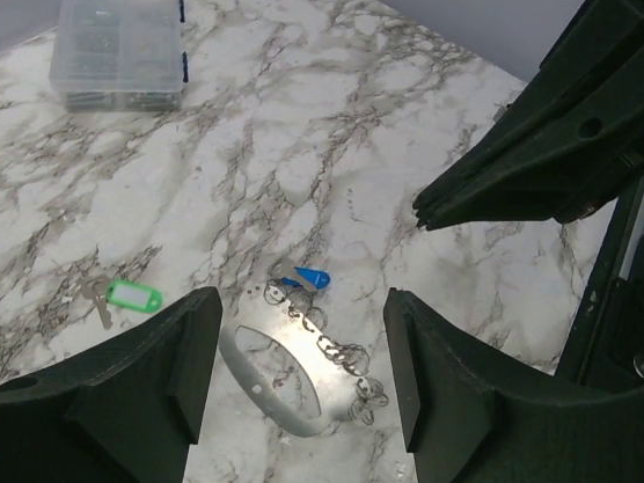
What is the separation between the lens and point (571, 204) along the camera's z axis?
0.24 m

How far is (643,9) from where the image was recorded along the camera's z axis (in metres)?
0.18

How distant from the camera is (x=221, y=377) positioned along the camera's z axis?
1.244ft

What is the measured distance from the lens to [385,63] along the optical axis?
0.65m

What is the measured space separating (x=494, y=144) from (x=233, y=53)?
0.48 meters

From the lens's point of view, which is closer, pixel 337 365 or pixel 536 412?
pixel 536 412

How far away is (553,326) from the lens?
46.4 cm

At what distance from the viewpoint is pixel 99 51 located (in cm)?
50.5

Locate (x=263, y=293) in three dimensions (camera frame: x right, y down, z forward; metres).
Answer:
(-0.055, 0.049, 0.426)

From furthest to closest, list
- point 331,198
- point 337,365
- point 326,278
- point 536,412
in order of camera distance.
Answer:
1. point 331,198
2. point 326,278
3. point 337,365
4. point 536,412

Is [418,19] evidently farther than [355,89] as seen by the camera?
Yes

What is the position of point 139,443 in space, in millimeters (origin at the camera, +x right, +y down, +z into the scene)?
(-35, 39, 86)

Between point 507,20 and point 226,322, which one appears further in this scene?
point 507,20

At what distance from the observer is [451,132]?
1.950 ft

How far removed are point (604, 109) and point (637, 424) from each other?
19.1cm

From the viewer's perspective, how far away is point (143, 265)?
0.42m

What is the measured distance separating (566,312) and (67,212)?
517mm

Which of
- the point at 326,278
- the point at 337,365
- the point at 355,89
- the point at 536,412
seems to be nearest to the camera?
the point at 536,412

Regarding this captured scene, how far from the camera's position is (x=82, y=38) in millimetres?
511

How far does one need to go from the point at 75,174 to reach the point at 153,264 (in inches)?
5.36

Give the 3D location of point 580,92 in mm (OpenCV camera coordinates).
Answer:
(114, -66, 199)

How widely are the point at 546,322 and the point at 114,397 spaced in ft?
1.56

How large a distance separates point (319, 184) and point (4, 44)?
1.364ft
